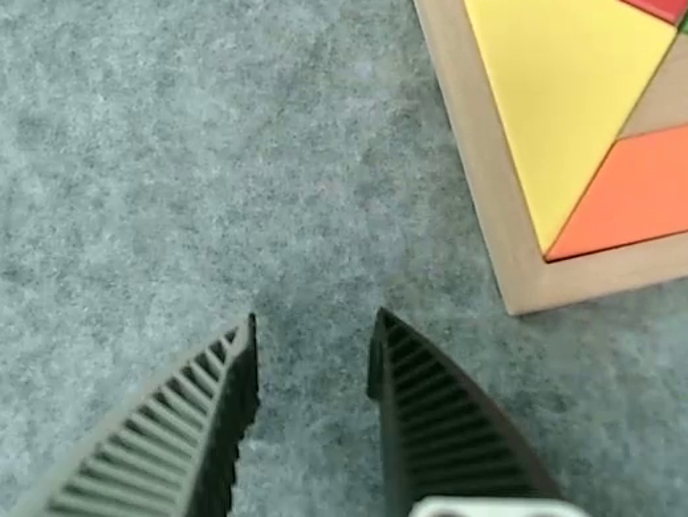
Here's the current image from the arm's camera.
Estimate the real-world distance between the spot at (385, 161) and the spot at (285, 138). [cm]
Approximately 2.8 cm

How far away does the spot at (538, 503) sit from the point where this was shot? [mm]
Approximately 80 mm

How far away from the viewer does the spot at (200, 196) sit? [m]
Approximately 0.163 m

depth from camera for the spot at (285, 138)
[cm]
Approximately 16.5 cm

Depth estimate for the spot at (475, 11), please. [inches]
Approximately 6.3 in

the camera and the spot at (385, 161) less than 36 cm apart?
Yes

